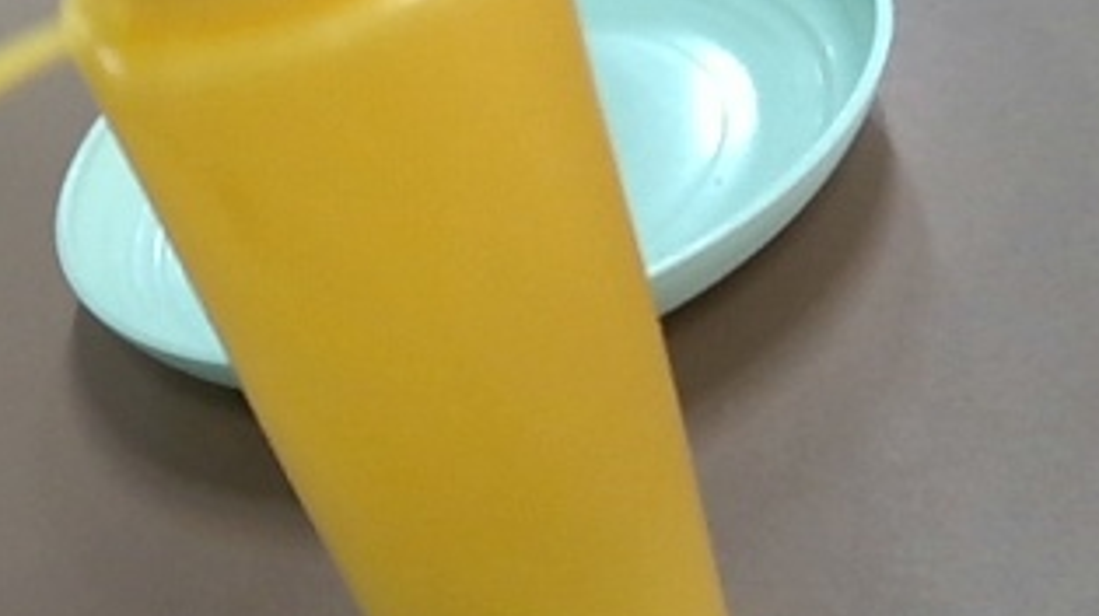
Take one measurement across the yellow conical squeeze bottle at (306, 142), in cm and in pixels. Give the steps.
Real size ≈ 4.3 cm
Edge pixels: (145, 183), (590, 72)
Size in the image = √((590 - 145)² + (183 - 72)²) = 459 px
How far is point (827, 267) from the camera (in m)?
0.268
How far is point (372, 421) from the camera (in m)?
0.133
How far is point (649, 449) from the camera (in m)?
0.155
